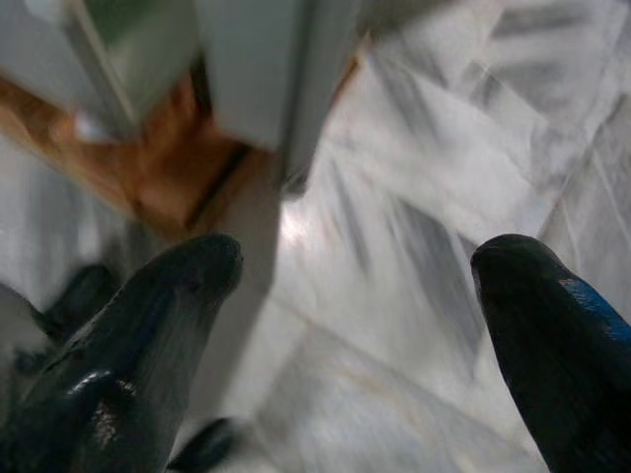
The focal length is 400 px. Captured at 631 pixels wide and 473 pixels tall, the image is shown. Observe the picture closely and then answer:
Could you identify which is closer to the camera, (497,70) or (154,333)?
(154,333)

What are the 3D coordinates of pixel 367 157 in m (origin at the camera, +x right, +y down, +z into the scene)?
(0.105, -0.159, 0.832)

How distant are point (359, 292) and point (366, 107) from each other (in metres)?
0.401

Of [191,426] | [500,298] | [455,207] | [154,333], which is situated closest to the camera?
[154,333]

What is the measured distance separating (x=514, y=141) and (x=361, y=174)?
0.379 meters

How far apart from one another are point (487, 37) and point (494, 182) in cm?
38.5

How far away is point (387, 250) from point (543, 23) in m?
0.764

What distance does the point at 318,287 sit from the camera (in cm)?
73.6

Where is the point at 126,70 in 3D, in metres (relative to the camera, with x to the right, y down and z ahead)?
(-0.187, -0.160, 0.389)

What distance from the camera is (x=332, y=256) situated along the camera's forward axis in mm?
758

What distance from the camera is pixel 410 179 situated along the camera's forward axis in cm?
83.5

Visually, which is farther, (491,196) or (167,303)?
(491,196)

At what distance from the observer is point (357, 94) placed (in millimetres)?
869

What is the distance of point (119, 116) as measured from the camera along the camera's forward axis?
45.3cm

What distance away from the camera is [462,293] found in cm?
78.2

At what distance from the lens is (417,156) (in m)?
0.853

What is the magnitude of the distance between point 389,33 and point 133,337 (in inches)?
39.80

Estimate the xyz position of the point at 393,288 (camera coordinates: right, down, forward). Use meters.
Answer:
(0.147, 0.105, 0.760)

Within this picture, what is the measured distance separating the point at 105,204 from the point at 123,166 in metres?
0.151

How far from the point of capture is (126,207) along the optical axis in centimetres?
68.0

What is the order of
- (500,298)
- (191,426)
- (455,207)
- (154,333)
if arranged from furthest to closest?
1. (455,207)
2. (191,426)
3. (500,298)
4. (154,333)

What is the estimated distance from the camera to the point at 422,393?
711 mm

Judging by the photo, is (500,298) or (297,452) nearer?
(500,298)
